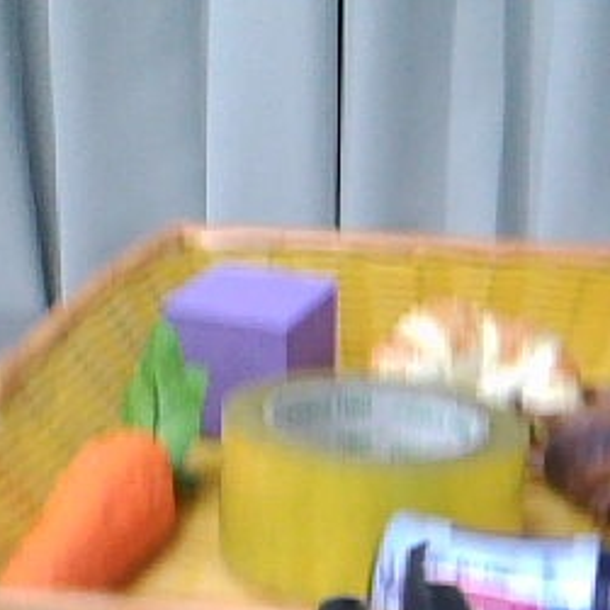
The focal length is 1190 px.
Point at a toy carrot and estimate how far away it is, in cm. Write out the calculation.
Location: (113, 509)
Endpoints: (79, 451), (177, 514)
Apparent size = sqrt((177 - 79)^2 + (514 - 451)^2) = 117 px
True size ≈ 4.2 cm
Depth = focal length * true size / apparent size = 1190 * 4.2 / 117 = 42.7 cm
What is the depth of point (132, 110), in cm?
77.5
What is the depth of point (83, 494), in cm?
40.5
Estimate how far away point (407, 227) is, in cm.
77.8
